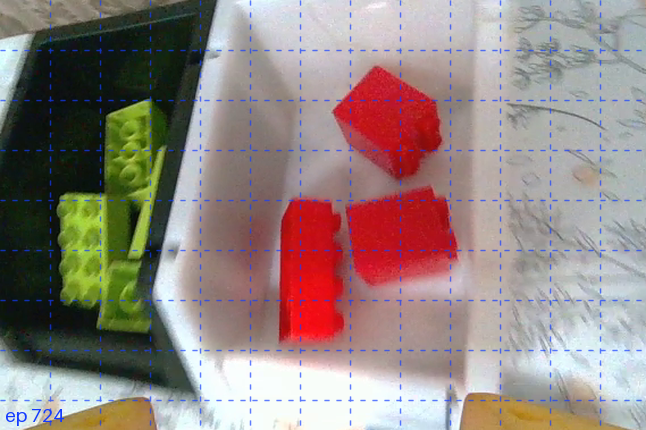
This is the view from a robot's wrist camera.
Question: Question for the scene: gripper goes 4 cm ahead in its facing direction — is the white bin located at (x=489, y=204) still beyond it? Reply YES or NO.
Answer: YES.

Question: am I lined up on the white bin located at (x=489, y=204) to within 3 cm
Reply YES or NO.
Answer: NO.

